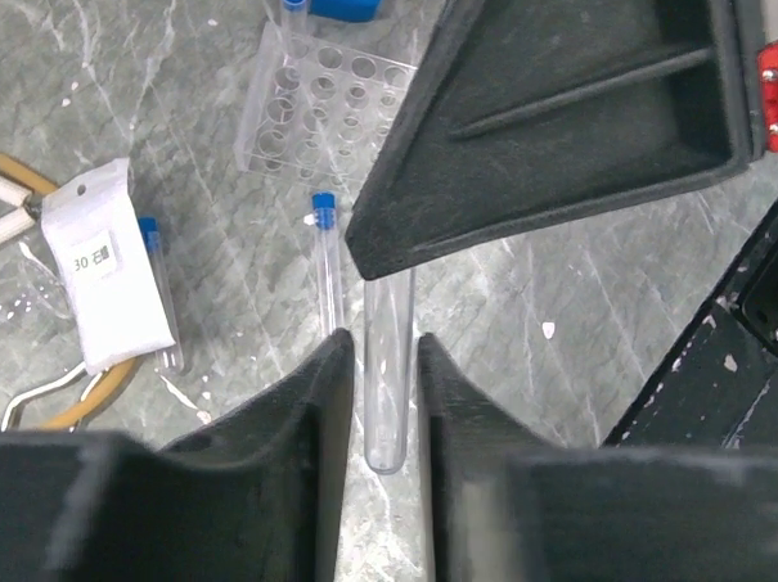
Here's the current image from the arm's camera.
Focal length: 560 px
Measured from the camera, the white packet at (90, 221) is 0.27 m away.
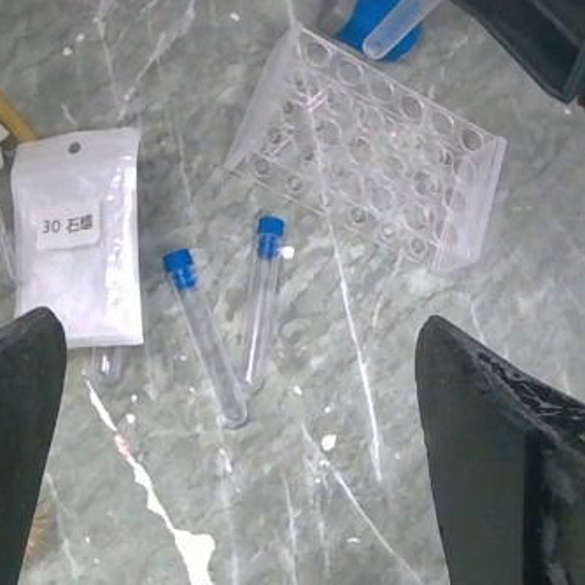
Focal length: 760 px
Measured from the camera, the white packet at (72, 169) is 0.33 m away.
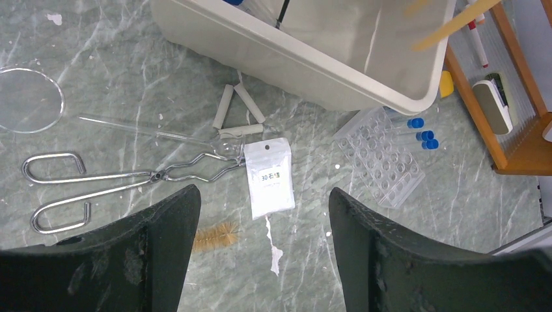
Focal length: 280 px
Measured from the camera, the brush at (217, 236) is 0.32 m away.
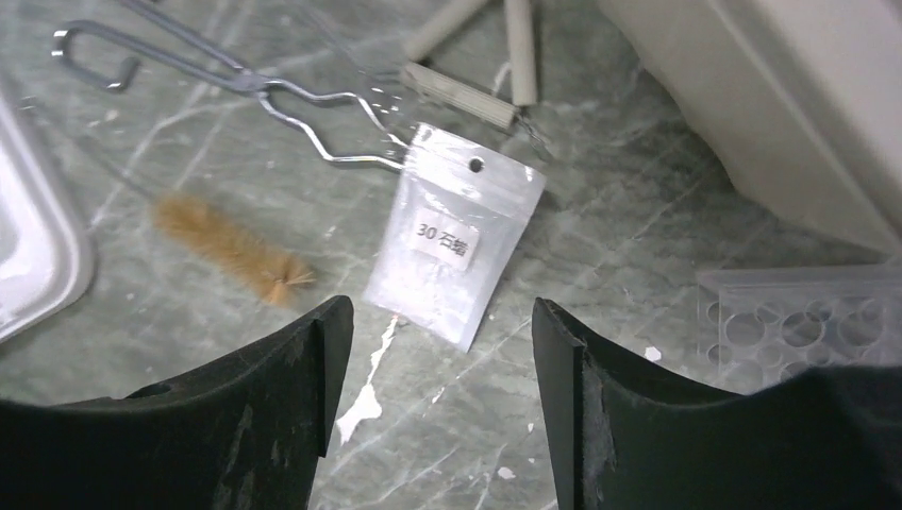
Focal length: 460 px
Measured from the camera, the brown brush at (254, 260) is 0.23 m away.
